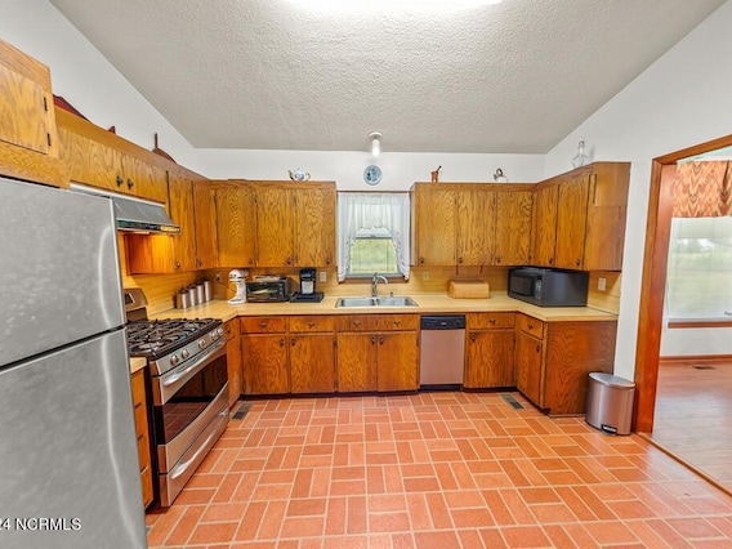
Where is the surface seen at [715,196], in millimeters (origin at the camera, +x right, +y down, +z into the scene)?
(4002, -891, 3287)

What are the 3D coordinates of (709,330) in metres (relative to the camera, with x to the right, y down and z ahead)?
(4.56, 0.74, 3.82)

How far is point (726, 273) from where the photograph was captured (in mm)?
3857

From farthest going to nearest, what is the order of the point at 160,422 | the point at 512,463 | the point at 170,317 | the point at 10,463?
the point at 170,317 > the point at 512,463 > the point at 160,422 > the point at 10,463

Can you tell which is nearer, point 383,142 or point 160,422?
point 160,422

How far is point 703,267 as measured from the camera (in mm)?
3878

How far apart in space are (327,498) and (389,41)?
10.0ft

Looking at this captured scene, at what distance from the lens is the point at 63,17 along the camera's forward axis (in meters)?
1.81

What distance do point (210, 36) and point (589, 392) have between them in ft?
13.2

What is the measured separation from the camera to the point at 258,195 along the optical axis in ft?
10.4

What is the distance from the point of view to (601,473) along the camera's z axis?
6.47 feet

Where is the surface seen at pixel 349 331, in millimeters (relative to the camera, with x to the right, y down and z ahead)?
(-154, 572, 2960)

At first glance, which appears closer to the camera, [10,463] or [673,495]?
[10,463]

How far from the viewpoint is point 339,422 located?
2.61 meters

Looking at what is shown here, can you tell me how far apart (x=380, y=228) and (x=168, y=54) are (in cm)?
238

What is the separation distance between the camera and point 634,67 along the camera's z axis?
7.39 feet

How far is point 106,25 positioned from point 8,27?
57cm

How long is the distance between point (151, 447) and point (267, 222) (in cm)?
214

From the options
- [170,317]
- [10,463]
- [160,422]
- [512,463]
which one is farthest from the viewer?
[170,317]

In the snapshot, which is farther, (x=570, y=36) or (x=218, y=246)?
(x=218, y=246)

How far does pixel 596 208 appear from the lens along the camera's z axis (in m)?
2.50

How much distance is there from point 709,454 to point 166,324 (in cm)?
419

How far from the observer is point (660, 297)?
229cm
